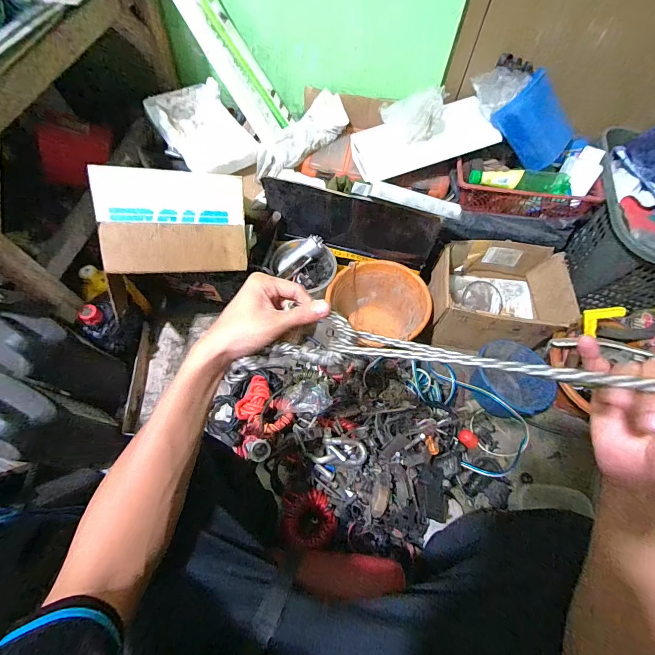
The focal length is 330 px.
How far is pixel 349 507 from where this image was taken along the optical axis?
0.687 m

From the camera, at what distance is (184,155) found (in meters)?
0.838

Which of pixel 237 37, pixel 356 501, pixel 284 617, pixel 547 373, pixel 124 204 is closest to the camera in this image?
pixel 547 373

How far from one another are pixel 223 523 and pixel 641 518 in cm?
40.0

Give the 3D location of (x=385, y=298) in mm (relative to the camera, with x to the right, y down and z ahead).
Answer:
(169, -84, 972)

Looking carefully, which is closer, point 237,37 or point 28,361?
point 28,361

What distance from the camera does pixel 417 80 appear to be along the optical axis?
0.828m

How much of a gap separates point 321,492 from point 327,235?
0.608 metres

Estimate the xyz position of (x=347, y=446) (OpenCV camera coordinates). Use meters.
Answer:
(0.041, 0.242, 0.680)

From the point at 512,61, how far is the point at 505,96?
9.9cm

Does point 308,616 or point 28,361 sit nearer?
point 308,616

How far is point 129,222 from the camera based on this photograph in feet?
2.045

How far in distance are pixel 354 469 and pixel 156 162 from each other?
95.8cm

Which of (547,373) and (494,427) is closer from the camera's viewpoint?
(547,373)

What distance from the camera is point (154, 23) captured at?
2.623 feet

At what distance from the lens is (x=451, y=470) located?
2.371 feet

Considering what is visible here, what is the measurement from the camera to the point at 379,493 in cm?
64.6

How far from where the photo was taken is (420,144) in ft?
2.620

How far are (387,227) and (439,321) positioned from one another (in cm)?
26.3

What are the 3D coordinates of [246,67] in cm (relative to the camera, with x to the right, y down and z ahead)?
(-19.3, -62.4, 80.1)

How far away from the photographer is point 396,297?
3.089 ft

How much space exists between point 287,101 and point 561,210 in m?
0.792

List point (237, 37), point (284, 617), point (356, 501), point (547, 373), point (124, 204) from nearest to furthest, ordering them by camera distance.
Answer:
1. point (547, 373)
2. point (284, 617)
3. point (124, 204)
4. point (356, 501)
5. point (237, 37)
